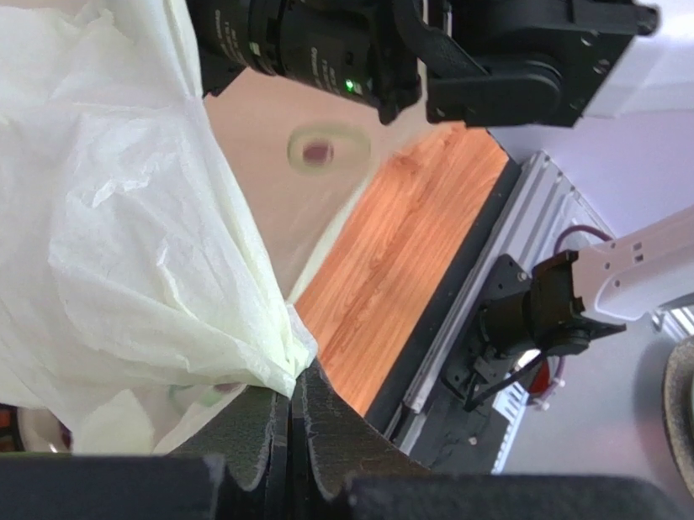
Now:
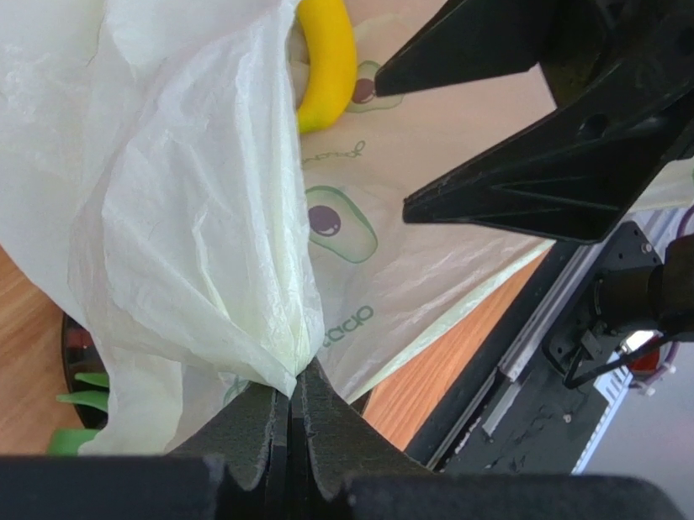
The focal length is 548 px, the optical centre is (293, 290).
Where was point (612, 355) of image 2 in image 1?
[505, 377]
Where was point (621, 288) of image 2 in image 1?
[501, 315]
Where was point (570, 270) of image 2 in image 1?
[458, 304]
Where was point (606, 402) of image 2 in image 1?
[507, 421]
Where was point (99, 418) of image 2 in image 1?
hidden
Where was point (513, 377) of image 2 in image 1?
[417, 409]
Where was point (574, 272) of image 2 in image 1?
[462, 305]
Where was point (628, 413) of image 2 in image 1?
[529, 429]
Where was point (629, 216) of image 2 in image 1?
[501, 249]
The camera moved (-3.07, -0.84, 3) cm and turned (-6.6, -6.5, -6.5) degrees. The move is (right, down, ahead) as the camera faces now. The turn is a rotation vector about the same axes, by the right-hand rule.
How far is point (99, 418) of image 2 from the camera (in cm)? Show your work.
Same point in image 1: hidden, so can't triangulate
Estimated depth ≈ 33.8 cm
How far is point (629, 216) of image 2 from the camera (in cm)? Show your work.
Same point in image 1: (501, 249)
Lens distortion: small
Corrected for the turn = (501, 249) rotated by (6.6, 6.5, 6.5) degrees = (586, 210)
Parallax in x = 586 − 629 = -43 px
Pixels from centre = 586 − 293 = 293 px
Depth = (focal length × move right − pixels from centre × move ahead) ÷ parallax = (548 × (-3.07) − 293 × 3) ÷ (-43) = (-1682.36 − 879) ÷ (-43) = -2561.36 ÷ (-43) = 59.6 cm
